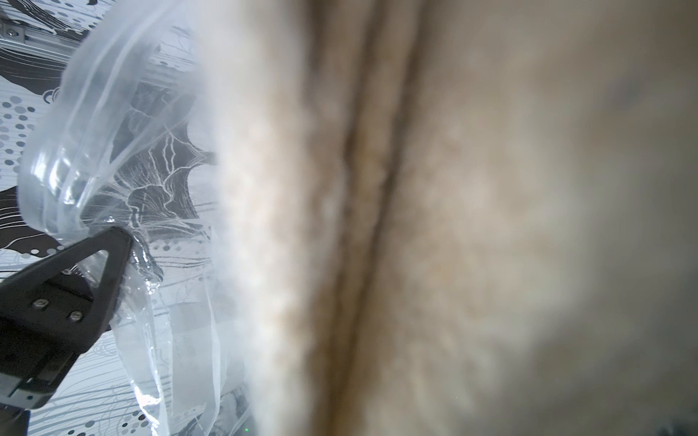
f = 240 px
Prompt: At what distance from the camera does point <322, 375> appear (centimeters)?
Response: 7.0 cm

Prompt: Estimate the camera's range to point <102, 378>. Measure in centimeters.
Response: 61.6 cm

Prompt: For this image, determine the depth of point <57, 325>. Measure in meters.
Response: 0.175 m

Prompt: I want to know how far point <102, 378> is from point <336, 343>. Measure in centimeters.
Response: 88.7 cm

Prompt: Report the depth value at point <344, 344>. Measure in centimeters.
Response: 7.6 cm

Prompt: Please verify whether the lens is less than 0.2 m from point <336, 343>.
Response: yes

